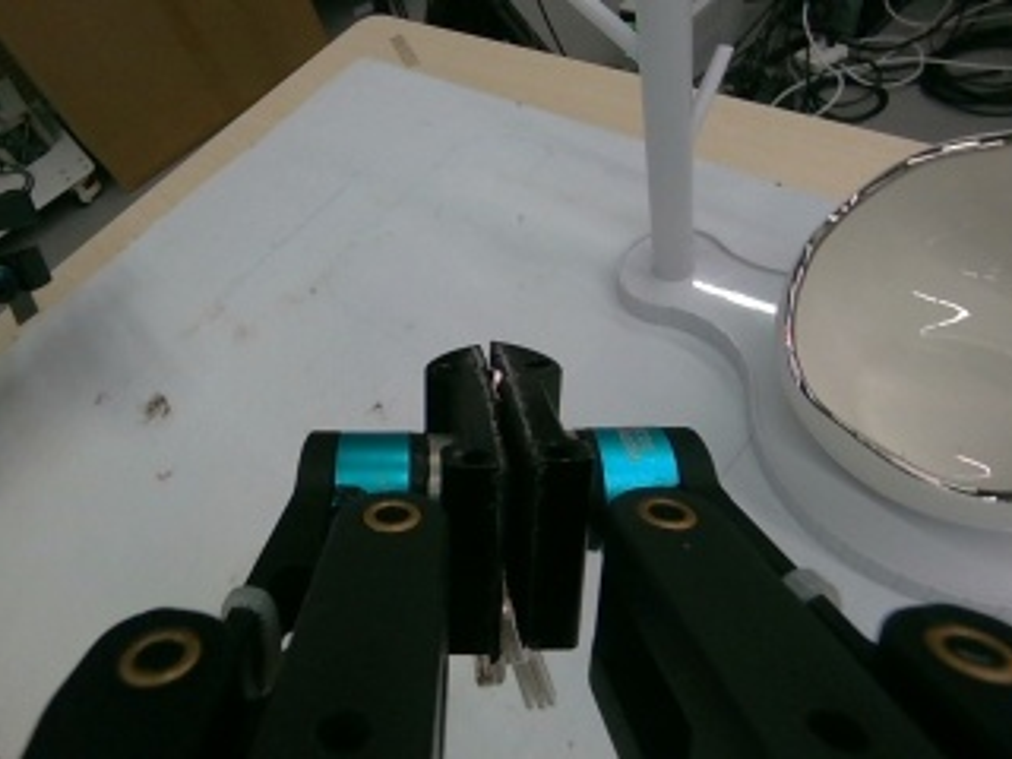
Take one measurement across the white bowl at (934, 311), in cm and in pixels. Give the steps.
True size ≈ 12.7 cm
Edges: (931, 150), (931, 513)
Apparent size = 513 − 150 = 363 px
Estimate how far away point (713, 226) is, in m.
0.384
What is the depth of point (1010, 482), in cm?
25.6
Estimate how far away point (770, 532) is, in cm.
28.8
